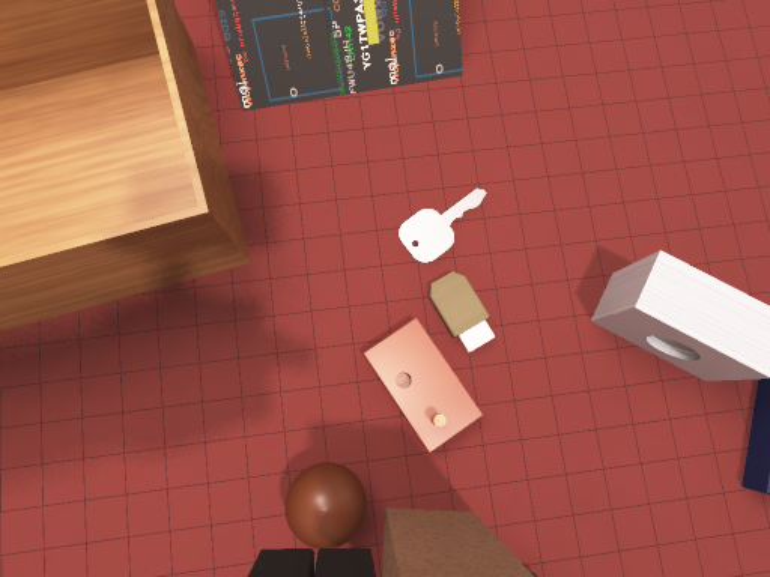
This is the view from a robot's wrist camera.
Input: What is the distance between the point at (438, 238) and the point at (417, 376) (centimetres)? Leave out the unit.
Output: 7.9
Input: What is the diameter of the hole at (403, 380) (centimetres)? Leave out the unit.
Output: 0.8
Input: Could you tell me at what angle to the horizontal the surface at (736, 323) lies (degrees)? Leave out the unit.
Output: 0
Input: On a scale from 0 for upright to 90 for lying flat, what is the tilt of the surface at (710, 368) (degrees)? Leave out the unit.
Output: 0
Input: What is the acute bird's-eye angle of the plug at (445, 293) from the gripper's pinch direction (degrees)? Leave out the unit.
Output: 60
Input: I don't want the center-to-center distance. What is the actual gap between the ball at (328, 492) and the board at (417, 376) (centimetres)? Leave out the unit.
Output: 3.7
